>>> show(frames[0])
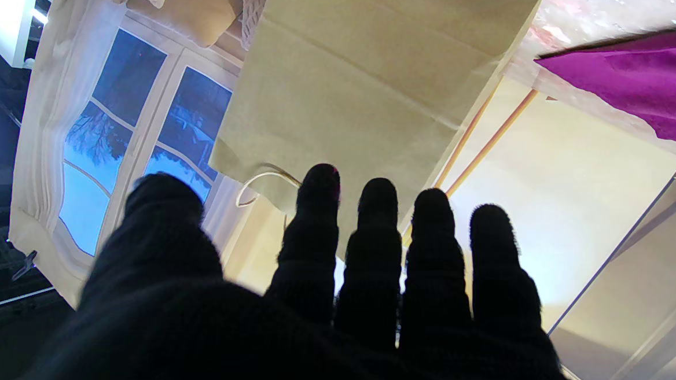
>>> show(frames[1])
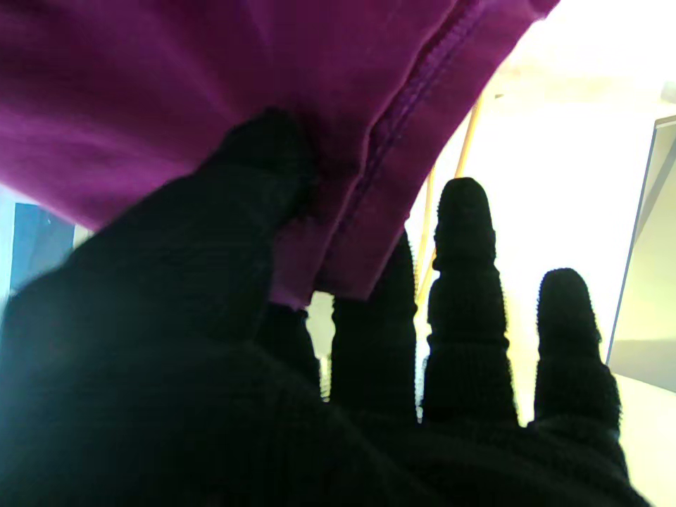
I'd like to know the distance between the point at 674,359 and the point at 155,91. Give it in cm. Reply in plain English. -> I'd say 73.0 cm.
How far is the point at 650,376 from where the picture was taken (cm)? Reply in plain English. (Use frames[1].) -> The point at 650,376 sits about 55.8 cm away.
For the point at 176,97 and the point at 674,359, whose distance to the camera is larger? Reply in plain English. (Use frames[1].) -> The point at 674,359 sits farther back.
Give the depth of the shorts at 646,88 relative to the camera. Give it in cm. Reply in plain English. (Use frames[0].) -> Its depth is about 26.3 cm.
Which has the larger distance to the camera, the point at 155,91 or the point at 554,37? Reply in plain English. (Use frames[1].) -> My answer is the point at 554,37.
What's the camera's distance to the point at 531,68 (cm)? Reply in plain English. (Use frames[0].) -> 40.0 cm or so.
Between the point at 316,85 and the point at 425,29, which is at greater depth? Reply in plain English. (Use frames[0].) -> The point at 316,85 is the farther one.
